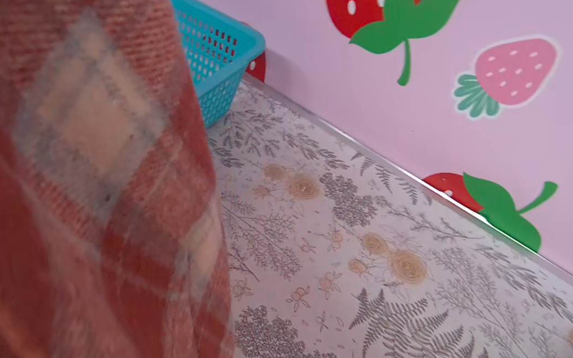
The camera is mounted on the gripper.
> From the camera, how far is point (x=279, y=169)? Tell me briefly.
Maybe 50.0 centimeters.
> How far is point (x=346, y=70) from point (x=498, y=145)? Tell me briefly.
That's roughly 20.3 centimeters.
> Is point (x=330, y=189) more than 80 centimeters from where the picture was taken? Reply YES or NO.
NO
